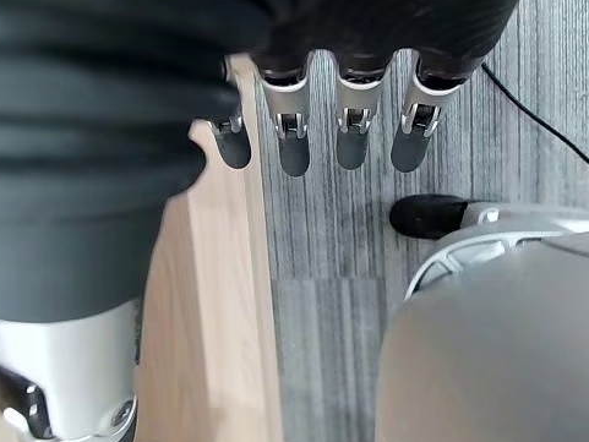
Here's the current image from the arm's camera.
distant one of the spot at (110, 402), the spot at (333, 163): The spot at (333, 163).
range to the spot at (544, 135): 22.0 inches.
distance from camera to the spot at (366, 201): 24.7 inches.
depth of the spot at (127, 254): 2.4 inches.
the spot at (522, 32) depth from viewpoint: 22.1 inches.
